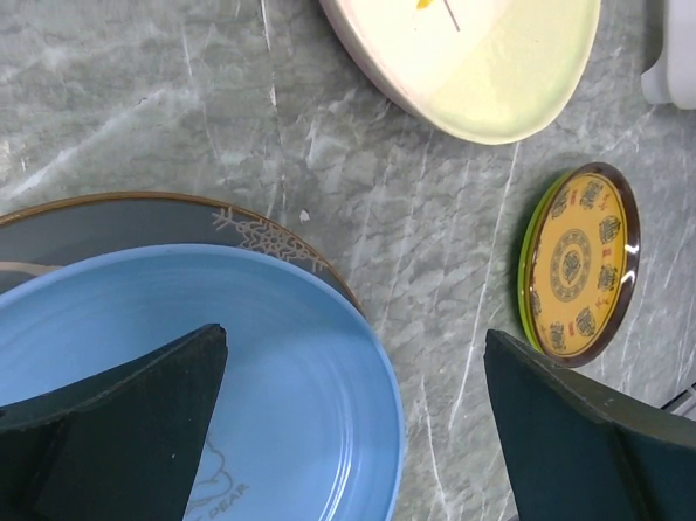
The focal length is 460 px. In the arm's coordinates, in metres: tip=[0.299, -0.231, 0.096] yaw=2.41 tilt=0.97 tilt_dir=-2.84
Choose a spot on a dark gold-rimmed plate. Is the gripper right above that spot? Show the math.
Dark gold-rimmed plate: pixel (139, 221)
Spot straight below the gripper: (278, 313)
Gap right in the picture ~ -0.053 m
Gap up in the picture ~ 0.038 m
Picture right, in the arm's axes = (cos(yaw), sin(yaw)) = (cos(2.41), sin(2.41)) = (-0.744, 0.668)
Picture up, in the arm's axes = (-sin(yaw), cos(yaw)) = (-0.668, -0.744)
Move = gap right * picture right + gap up * picture up = -0.053 * (-0.744, 0.668) + 0.038 * (-0.668, -0.744) = (0.014, -0.064) m
New position = tip + move = (0.299, -0.231) + (0.014, -0.064) = (0.313, -0.295) m
Distance to move = sqrt(0.014**2 + (-0.064)**2) = 0.066 m
Lined up (within 0.02 m)? 0.066 >= 0.02, so no
